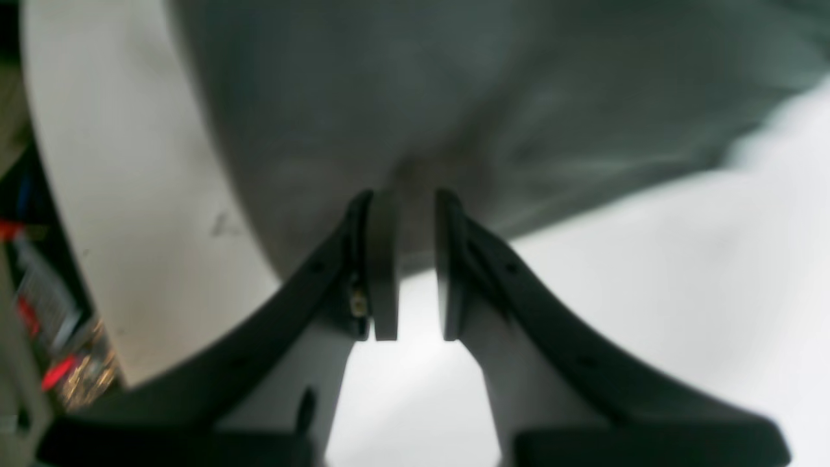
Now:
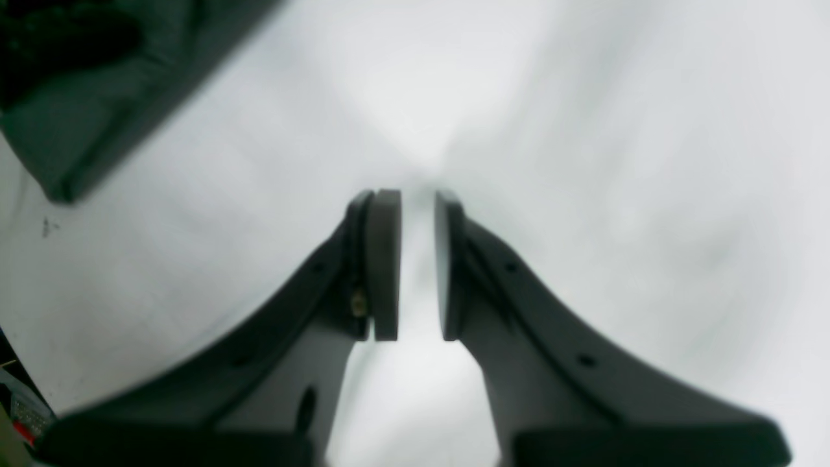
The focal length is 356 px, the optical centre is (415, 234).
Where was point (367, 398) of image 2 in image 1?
out of view
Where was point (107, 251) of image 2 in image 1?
hidden
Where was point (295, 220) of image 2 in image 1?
hidden
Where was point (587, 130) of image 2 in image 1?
out of view
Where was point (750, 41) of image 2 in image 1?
out of view
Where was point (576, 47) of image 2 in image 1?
out of view
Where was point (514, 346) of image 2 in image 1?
on the gripper
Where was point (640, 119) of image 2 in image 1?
out of view
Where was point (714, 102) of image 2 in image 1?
out of view
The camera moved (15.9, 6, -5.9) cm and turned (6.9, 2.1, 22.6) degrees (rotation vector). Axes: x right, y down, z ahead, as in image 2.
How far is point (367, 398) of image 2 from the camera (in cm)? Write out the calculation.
Match in image 1: out of view, so can't triangulate
Depth ≈ 19.5 cm
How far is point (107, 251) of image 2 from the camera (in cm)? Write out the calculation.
Match in image 1: hidden, so can't triangulate
Depth ≈ 22.5 cm
